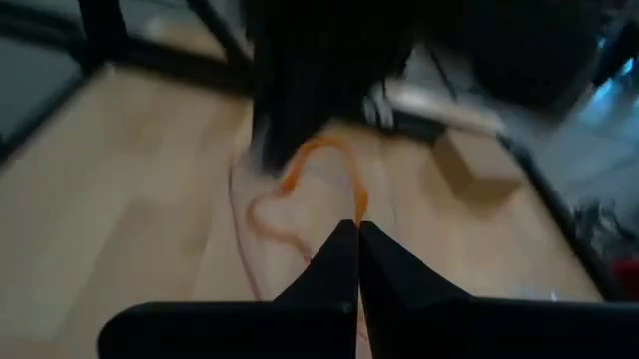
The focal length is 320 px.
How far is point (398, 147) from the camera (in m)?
0.54
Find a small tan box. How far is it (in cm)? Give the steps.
Location: (482, 173)
Edges: (447, 131), (502, 199)
Span in pixels = √((502 - 447)² + (199 - 131)²) = 87 px
Physical span ≈ 13.7 cm
Distance = focal length × physical span / span in pixels = 320 × 13.7 / 87 = 50.4 cm
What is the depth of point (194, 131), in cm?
42.4
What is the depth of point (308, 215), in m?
0.38
